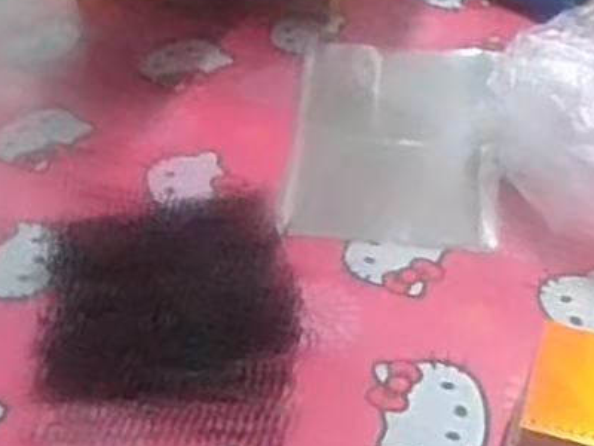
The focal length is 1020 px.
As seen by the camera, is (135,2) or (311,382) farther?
(135,2)

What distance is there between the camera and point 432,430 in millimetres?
626

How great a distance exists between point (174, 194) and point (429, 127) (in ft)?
0.741

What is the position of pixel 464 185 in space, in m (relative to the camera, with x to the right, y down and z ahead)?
(0.132, -0.030, 0.800)

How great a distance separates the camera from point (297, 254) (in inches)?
29.01

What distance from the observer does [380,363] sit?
0.664 meters

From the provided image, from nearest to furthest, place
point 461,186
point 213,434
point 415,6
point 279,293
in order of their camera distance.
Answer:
point 213,434 < point 279,293 < point 461,186 < point 415,6

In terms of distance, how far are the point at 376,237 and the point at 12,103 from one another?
343 mm

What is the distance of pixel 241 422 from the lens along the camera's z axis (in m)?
0.630

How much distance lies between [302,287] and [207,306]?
0.068m

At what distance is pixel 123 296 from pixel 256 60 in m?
0.316

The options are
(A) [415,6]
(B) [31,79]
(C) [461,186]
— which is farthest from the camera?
(A) [415,6]

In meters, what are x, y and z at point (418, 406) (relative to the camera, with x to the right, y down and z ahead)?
(0.076, 0.115, 0.639)

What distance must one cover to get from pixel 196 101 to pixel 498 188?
0.894 ft

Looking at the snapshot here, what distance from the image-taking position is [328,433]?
62.3 centimetres

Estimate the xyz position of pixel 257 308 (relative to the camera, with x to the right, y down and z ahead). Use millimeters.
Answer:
(-27, 58, 694)

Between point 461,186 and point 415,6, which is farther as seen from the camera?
point 415,6

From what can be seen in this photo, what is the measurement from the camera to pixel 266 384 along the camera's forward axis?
2.135ft

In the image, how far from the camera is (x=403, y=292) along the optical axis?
71.4 centimetres

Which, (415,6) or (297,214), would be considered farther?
(415,6)

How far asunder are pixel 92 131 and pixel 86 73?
0.254 ft

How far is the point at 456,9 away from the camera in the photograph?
1.000 m

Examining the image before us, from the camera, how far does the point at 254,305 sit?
695 millimetres
